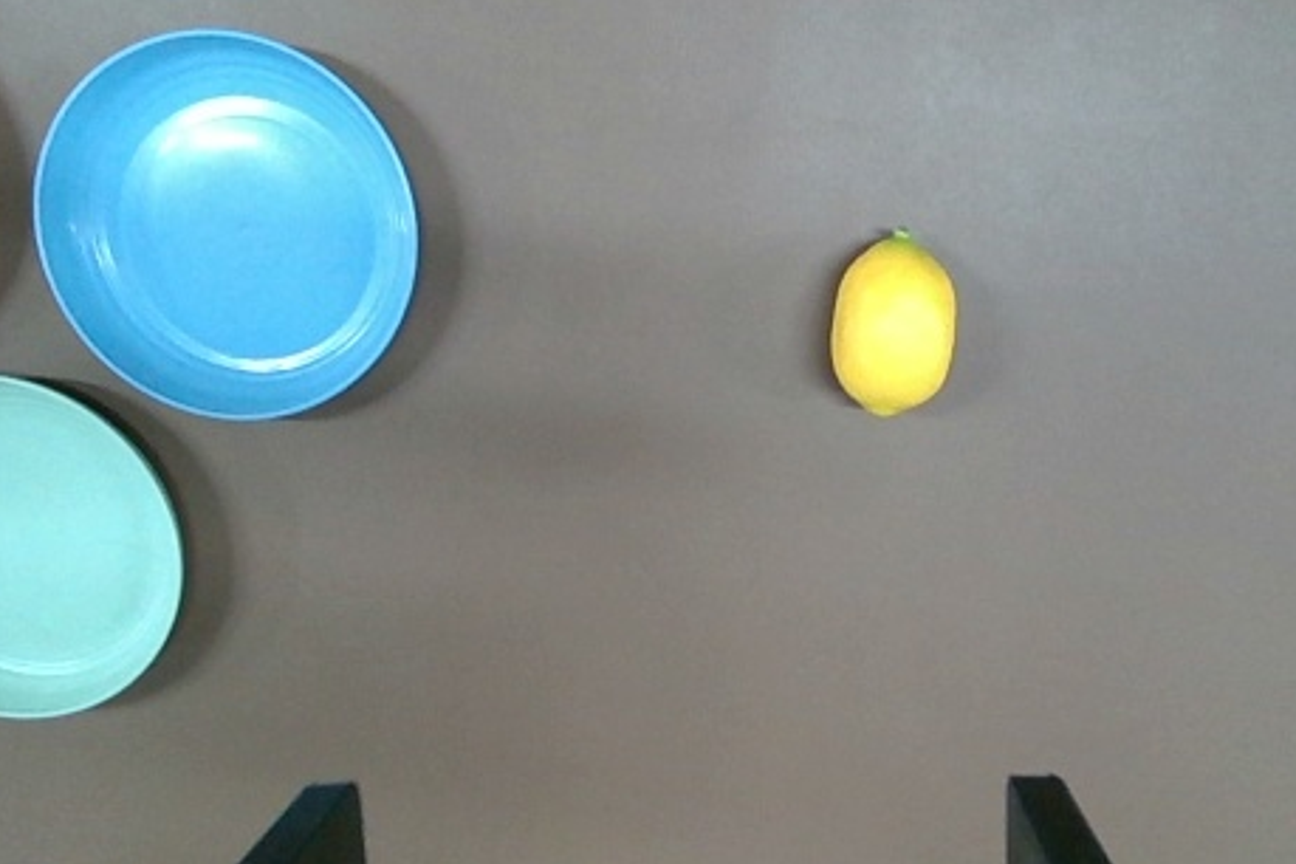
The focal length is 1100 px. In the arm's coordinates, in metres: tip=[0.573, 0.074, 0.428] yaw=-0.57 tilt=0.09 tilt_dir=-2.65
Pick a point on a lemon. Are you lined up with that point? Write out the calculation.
Lemon: at (896, 300)
Spot straight below the gripper: (769, 350)
Error right in the image ≈ 0.062 m
Error up in the image ≈ 0.034 m
Image right, in the arm's axes = (cos(yaw), sin(yaw)) = (cos(-0.57), sin(-0.57)) = (0.842, -0.540)
Image up, in the arm's axes = (-sin(yaw), cos(yaw)) = (0.540, 0.842)
Move = error right · image right + error up · image up = 0.062 · (0.842, -0.540) + 0.034 · (0.540, 0.842) = (0.071, -0.005) m
Target = tip + move = (0.573, 0.074) + (0.071, -0.005) = (0.644, 0.069) m
Distance to move = √(0.071² + (-0.005)²) = 0.071 m
Lined up (within 0.02 m)? 0.071 ≥ 0.02, so no
